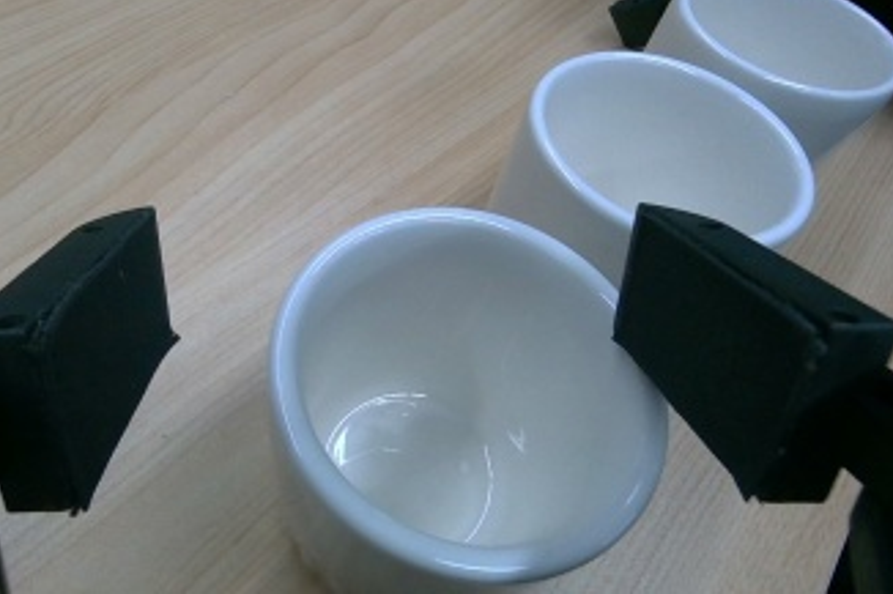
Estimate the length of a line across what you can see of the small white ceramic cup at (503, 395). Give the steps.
True span ≈ 5.8 cm
Opposite edges: (275, 412), (649, 385)
Span in pixels = √((649 - 275)² + (412 - 385)²) = 375 px
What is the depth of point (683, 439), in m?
0.168
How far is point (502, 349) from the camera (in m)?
0.133
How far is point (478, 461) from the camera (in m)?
0.153
